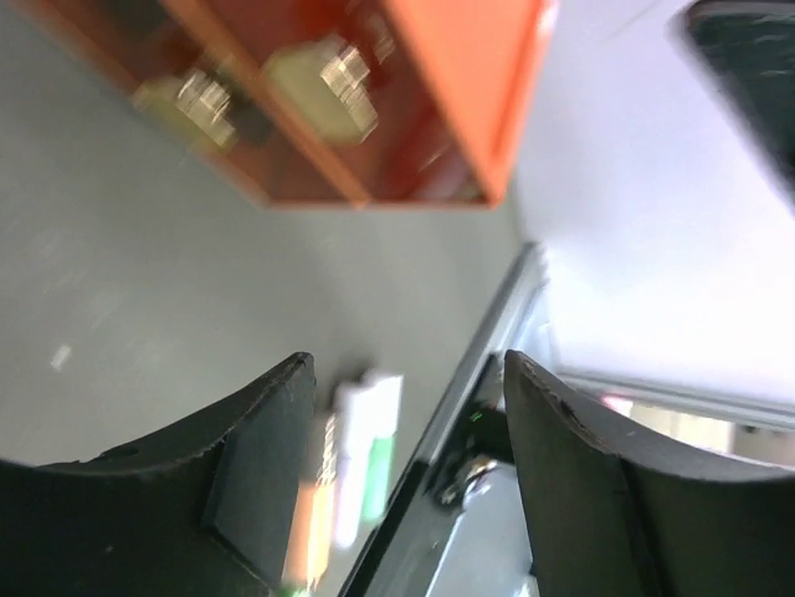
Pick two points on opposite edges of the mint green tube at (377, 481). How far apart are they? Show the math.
Actual size: about 6.7 cm
Opposite edges: (372, 523), (383, 438)
Apparent size = sqrt((383 - 372)^2 + (523 - 438)^2) = 86 px
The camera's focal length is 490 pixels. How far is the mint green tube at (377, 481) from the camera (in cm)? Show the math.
Distance = focal length * actual size / apparent size = 490 * 6.7 / 86 = 38.2 cm
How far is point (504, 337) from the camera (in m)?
0.649
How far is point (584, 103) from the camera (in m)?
0.582
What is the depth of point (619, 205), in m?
0.645
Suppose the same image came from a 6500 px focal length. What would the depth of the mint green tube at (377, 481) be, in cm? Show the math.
Distance = focal length * actual size / apparent size = 6500 * 6.7 / 86 = 506.4 cm
